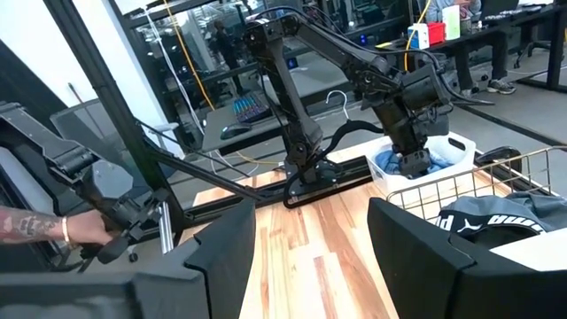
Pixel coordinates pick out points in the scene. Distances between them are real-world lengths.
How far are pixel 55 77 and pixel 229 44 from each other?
1.835 metres

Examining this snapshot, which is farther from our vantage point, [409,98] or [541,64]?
[541,64]

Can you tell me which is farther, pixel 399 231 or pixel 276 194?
pixel 276 194

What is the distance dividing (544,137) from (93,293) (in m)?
2.793

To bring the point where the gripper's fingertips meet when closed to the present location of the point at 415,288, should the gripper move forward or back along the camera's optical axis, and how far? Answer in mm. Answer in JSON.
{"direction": "back", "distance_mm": 35}

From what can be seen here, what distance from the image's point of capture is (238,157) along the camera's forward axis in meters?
3.241

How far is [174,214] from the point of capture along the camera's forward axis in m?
0.737

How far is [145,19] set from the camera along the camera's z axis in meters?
3.369

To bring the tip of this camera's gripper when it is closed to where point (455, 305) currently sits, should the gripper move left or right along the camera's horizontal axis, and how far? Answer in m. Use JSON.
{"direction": "right", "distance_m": 0.024}

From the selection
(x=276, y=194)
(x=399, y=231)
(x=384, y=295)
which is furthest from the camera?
(x=276, y=194)

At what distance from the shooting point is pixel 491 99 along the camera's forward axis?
2910 mm

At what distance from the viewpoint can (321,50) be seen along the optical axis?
552mm

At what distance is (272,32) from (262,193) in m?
0.394

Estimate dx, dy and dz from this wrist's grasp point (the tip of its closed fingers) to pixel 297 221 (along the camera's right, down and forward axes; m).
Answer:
(0.007, 0.125, 0.546)

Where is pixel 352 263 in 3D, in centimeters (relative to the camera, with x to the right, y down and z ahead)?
(11.1, 18.5, 50.7)

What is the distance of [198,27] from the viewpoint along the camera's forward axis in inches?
134.80

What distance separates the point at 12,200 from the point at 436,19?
3516 millimetres

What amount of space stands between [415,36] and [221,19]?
225.1cm

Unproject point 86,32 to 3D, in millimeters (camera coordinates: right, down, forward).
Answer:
(-396, -246, 555)

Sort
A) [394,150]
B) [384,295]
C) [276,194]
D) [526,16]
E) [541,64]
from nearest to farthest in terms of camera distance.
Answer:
[384,295], [394,150], [276,194], [526,16], [541,64]

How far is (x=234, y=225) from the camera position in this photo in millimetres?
80

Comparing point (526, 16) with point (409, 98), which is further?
point (526, 16)

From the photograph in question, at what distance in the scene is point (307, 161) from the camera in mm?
711

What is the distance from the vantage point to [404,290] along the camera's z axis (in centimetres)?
8.0

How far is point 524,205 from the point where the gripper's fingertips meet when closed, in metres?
0.396

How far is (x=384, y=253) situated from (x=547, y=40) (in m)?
4.762

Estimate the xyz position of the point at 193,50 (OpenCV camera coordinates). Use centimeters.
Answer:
(-117.3, -133.1, 350.6)
